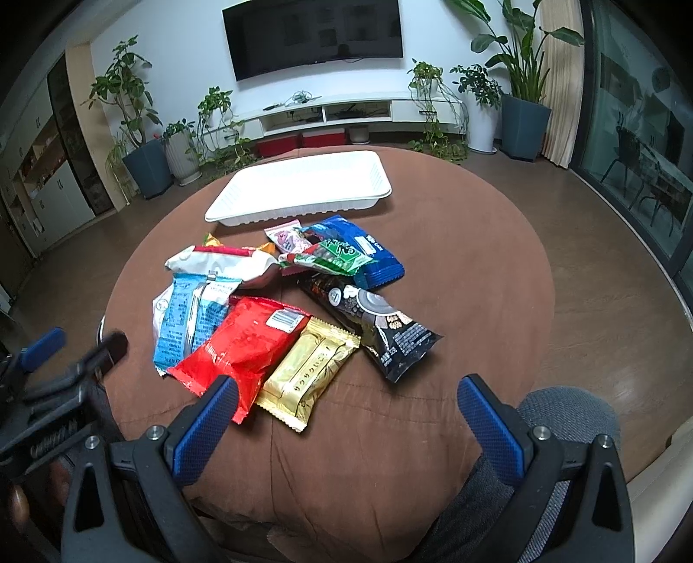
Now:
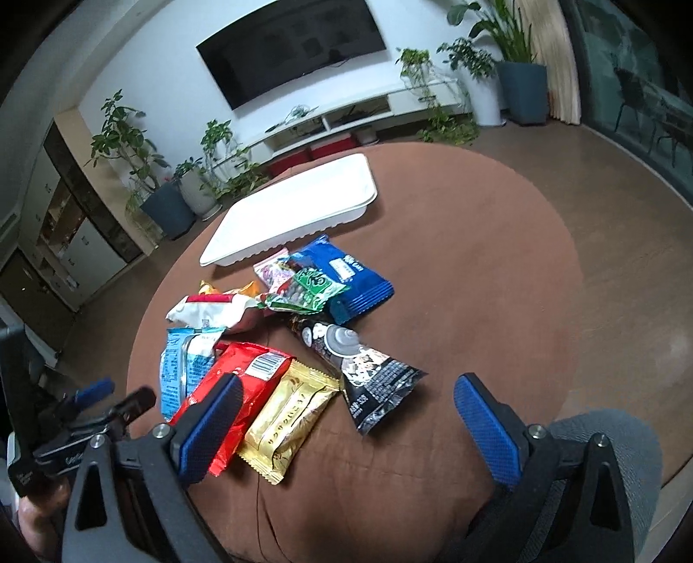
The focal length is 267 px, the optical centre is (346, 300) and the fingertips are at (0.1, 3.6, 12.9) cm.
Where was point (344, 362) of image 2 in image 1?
[377, 319]
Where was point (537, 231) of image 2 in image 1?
[524, 249]
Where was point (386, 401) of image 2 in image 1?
[410, 355]
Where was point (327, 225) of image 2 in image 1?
[339, 207]
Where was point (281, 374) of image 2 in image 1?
[300, 329]
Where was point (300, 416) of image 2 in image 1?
[326, 366]
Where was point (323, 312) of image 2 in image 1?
[352, 277]
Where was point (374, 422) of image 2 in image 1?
[403, 370]
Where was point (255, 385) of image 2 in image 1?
[277, 336]
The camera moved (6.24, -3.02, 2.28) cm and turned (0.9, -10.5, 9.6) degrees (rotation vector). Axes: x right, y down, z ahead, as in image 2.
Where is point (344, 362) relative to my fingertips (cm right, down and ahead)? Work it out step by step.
Same point in image 1: (377, 319)
Lens distortion: small
Without the rotation = (377, 319) rotated by (-0.9, 10.5, -9.6) degrees = (431, 314)
Shift in x = 431 - 344 = 87 px
Pixels from centre = 431 - 346 = 85 px
Depth = (focal length * move right - pixels from centre * move ahead) / shift = (267 * 6.24 - 85 * 2.28) / 87 = (1666.08 - 193.8) / 87 = 1472.28 / 87 = 16.9 cm
Right of the camera = (x - centre x) * depth / focal length = (344 - 346) * 16.9 / 267 = -0.1 cm
Down from the camera = (y - centre y) * depth / focal length = (362 - 300) * 16.9 / 267 = 3.9 cm
From the fingertips = (right, down, depth) - fingertips = (-0.1, 3.9, 16.9) - (0.1, 3.6, 12.9) = (-0.2, 0.3, 4.0) cm
Between the fingers? no
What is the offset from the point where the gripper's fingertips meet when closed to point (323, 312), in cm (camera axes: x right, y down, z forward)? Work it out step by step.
Same point in image 1: (352, 277)
Lens distortion: small
Without the rotation = (352, 277) rotated by (-0.9, 10.5, -9.6) degrees = (398, 276)
Shift in x = 398 - 323 = 75 px
Pixels from centre = 398 - 346 = 52 px
Depth = (focal length * move right - pixels from centre * move ahead) / shift = (267 * 6.24 - 52 * 2.28) / 75 = (1666.08 - 118.56) / 75 = 1547.52 / 75 = 20.6 cm
Right of the camera = (x - centre x) * depth / focal length = (323 - 346) * 20.6 / 267 = -1.8 cm
Down from the camera = (y - centre y) * depth / focal length = (312 - 300) * 20.6 / 267 = 0.9 cm
From the fingertips = (right, down, depth) - fingertips = (-1.8, 0.9, 20.6) - (0.1, 3.6, 12.9) = (-1.9, -2.7, 7.7) cm
Between the fingers? no
